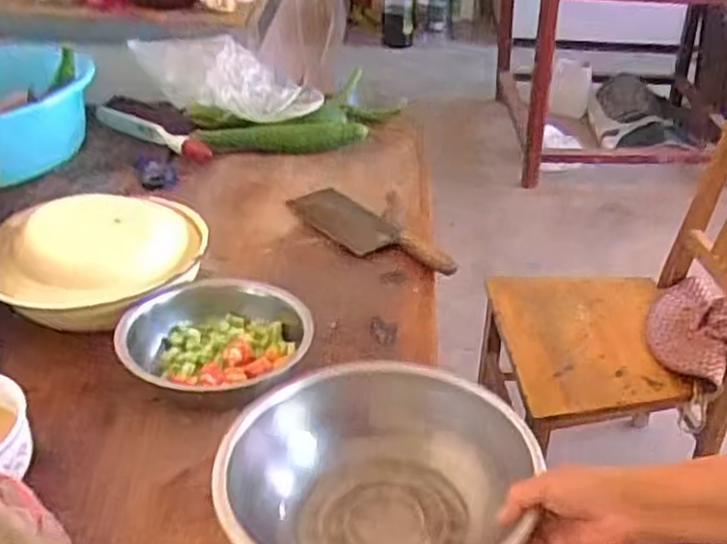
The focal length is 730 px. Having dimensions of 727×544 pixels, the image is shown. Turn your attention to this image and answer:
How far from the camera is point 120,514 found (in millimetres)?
751

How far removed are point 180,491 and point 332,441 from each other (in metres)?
0.240

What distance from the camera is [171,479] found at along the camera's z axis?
2.564 ft

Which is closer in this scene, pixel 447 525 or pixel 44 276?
pixel 447 525

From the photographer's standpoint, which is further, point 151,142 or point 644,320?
point 151,142

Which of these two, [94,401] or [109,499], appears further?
[94,401]

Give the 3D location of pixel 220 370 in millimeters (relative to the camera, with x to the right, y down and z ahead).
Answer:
(-149, 112, 845)

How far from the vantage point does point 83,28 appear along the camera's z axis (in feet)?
5.435

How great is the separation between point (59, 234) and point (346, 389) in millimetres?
490

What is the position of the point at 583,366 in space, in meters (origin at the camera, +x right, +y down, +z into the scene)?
(0.373, 0.159, 1.187)

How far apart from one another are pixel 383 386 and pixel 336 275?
0.462 m

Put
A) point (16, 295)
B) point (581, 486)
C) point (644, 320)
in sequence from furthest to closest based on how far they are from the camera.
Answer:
point (644, 320)
point (16, 295)
point (581, 486)

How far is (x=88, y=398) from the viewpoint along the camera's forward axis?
0.850m

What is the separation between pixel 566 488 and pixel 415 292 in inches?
21.68

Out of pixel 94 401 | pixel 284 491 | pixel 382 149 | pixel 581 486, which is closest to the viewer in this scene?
pixel 581 486

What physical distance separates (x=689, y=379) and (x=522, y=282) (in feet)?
1.290

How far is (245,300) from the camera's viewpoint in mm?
949

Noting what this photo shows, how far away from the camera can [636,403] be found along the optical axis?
3.632 feet

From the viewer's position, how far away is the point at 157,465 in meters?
0.795

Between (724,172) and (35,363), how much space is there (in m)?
1.063

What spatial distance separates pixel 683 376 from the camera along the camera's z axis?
1112mm

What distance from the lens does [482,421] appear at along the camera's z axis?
0.611 metres

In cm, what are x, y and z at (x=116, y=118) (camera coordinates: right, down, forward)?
(-41.0, -25.7, 145.0)
